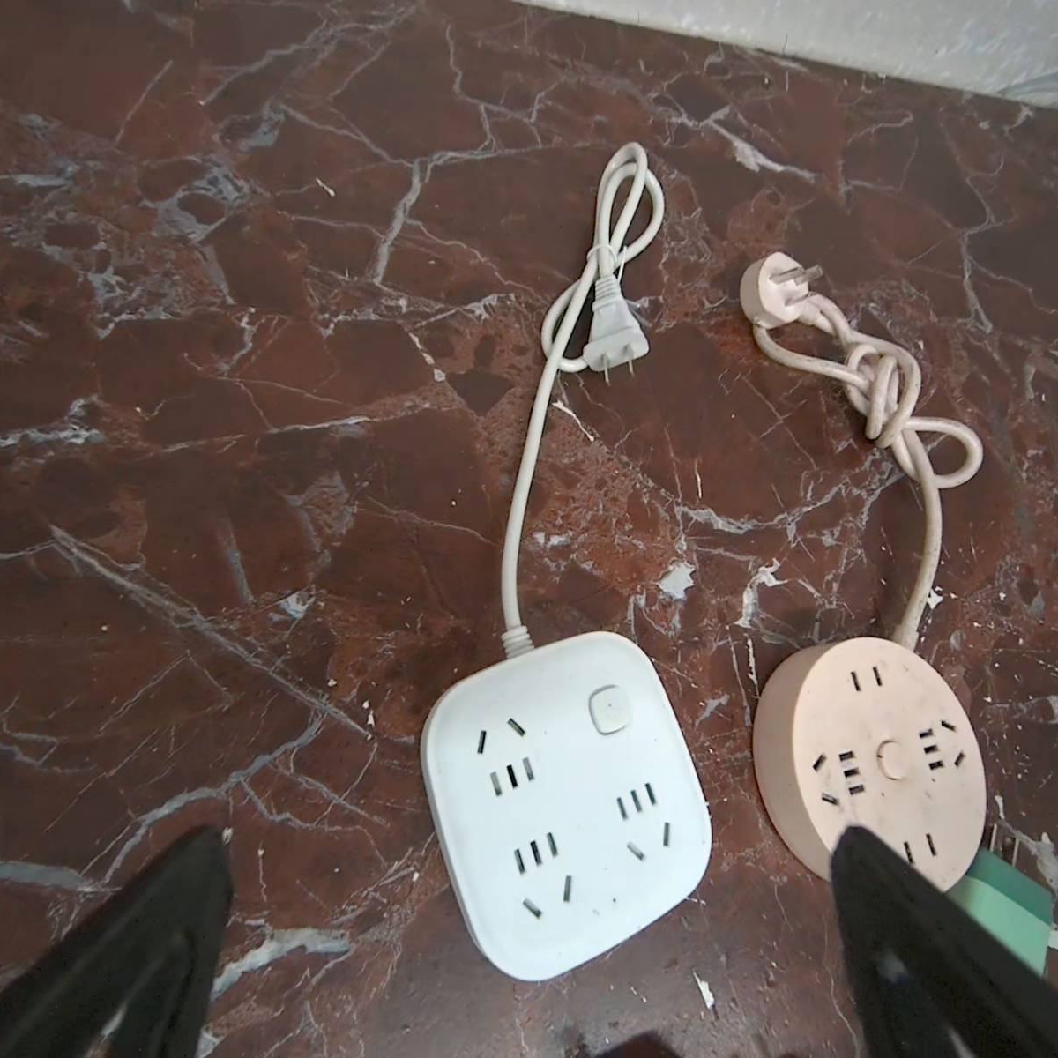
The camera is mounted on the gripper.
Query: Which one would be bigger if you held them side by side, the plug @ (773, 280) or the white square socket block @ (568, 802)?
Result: the white square socket block
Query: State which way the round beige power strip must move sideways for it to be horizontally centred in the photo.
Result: left
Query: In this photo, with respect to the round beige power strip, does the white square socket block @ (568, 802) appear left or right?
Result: left
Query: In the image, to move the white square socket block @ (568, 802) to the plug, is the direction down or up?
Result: up
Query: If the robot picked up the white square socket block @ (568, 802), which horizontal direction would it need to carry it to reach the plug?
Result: right
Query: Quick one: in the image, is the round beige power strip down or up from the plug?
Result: down
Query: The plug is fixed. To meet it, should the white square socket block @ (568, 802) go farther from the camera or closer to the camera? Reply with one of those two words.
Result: farther
